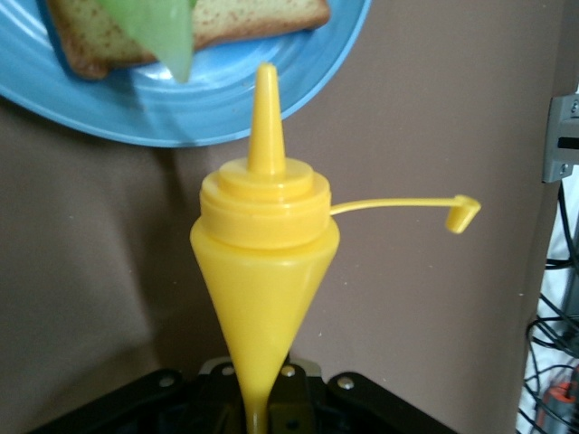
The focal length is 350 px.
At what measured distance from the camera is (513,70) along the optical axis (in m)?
0.284

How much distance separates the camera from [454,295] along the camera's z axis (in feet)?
1.046

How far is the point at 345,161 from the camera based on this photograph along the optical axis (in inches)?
8.91

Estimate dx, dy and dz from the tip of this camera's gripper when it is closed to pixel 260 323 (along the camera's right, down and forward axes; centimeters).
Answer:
(0.2, -3.0, -6.5)

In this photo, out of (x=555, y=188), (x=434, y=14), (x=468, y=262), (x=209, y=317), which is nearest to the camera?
(x=209, y=317)

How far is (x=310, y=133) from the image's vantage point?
0.689 feet

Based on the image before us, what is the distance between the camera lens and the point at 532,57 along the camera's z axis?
29.1cm

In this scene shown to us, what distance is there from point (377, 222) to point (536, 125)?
0.194 meters

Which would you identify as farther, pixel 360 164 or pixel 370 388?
pixel 360 164

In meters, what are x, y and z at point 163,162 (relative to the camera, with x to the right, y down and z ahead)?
(-0.064, -0.028, 0.174)

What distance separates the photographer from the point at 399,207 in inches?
10.21

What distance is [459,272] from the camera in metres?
0.314

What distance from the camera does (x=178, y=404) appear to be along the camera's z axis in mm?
107

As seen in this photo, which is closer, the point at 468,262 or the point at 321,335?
the point at 321,335

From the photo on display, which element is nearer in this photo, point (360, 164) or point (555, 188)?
point (360, 164)

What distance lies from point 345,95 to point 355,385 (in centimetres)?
16.7

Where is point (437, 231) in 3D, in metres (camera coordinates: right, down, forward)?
(0.120, 0.010, 0.286)

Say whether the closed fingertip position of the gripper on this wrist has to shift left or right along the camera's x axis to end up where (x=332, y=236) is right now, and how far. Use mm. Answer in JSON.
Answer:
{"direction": "right", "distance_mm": 23}

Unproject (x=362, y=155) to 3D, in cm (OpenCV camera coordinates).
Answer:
(4.7, -4.2, 23.2)

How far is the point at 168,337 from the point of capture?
19.6 cm

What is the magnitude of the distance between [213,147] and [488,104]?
0.749 feet

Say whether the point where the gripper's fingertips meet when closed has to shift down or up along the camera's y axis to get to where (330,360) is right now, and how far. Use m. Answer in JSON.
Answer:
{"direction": "down", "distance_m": 0.047}

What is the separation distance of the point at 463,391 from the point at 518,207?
20.2 centimetres

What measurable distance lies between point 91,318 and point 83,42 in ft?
0.417

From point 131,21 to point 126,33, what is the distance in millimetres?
13

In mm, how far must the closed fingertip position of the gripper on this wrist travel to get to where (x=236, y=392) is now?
57

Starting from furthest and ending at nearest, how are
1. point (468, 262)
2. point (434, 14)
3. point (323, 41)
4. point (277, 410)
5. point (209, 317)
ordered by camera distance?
point (468, 262) > point (434, 14) > point (209, 317) > point (323, 41) > point (277, 410)
